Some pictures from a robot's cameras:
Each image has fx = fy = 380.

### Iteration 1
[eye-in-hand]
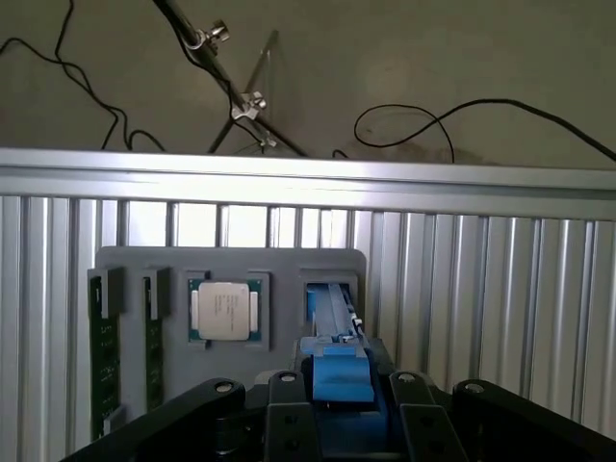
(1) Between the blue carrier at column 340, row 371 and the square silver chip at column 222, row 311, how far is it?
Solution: 7.0 inches
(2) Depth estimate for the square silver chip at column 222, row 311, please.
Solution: 10.7 inches
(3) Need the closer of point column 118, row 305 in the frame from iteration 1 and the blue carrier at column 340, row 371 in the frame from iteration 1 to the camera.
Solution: The blue carrier at column 340, row 371 in the frame from iteration 1

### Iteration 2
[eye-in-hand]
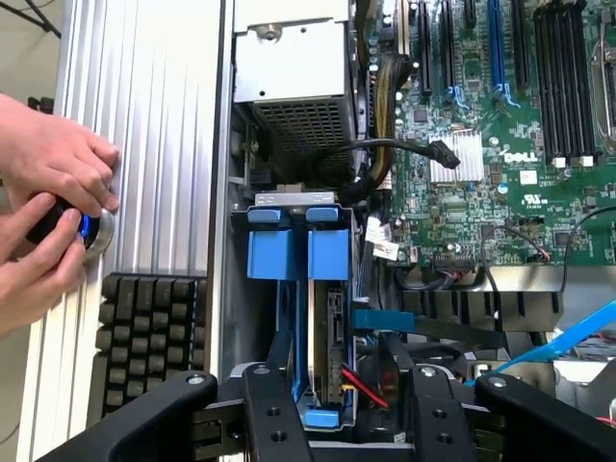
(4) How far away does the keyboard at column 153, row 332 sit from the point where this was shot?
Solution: 13.5 inches
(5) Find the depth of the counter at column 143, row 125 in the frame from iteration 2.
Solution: 16.1 inches
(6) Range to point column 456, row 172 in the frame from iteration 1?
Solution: 11.2 inches
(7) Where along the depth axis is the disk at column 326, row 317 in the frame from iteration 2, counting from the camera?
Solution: 7.9 inches
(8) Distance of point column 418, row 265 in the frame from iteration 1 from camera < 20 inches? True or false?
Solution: True
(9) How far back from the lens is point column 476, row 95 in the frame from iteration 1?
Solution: 43.0 inches
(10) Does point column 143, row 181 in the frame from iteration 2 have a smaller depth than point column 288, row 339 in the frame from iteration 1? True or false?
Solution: False
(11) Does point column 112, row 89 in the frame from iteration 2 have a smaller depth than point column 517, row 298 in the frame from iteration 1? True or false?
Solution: False
